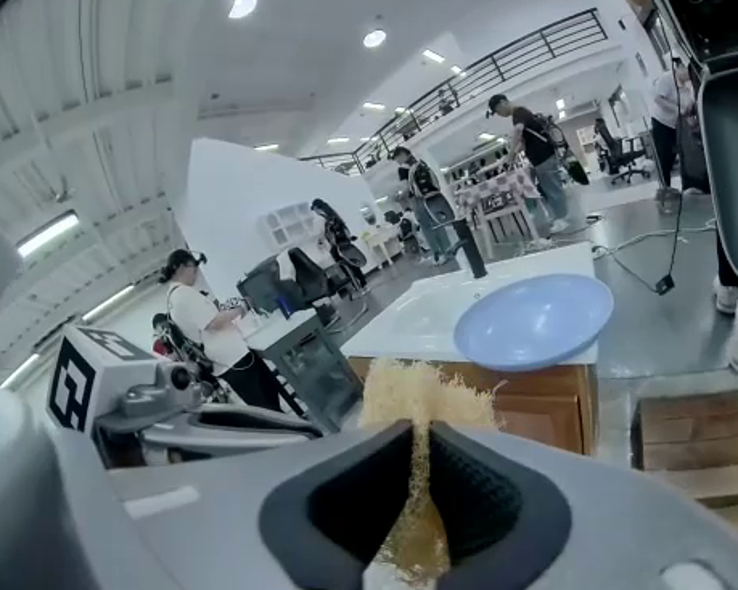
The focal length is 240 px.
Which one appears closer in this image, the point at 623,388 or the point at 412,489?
the point at 412,489

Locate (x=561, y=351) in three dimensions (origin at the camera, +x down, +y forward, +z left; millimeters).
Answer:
(64, 215, -214)

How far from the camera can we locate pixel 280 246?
3648 mm

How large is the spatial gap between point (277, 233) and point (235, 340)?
2.50 metres

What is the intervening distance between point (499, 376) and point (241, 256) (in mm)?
3487

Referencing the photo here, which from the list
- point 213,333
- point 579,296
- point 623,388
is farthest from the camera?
point 213,333

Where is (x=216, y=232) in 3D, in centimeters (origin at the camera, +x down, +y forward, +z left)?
(-80.1, 297.7, 199.1)

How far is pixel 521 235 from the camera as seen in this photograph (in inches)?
93.54

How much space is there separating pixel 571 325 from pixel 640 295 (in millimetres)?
1138

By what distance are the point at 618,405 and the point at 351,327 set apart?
2.35 m

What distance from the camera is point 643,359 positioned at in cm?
51.3

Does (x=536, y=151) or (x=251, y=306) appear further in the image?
(x=251, y=306)

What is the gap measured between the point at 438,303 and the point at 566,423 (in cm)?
44.8

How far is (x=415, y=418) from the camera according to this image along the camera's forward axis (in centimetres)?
10.1

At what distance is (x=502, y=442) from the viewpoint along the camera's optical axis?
6.9 cm

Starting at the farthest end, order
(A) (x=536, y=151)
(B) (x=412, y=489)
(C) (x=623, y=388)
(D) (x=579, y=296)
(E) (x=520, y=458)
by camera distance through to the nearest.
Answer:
(A) (x=536, y=151)
(C) (x=623, y=388)
(D) (x=579, y=296)
(B) (x=412, y=489)
(E) (x=520, y=458)

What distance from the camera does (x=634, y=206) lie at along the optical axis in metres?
1.47

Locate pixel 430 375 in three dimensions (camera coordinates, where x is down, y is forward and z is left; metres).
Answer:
(0.041, 0.115, -0.030)

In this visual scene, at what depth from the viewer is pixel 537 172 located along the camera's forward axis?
6.121ft

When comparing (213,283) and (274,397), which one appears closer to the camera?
(274,397)

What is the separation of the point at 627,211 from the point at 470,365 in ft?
8.86

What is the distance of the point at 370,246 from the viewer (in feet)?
15.98

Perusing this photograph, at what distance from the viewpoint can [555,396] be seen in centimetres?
27.7
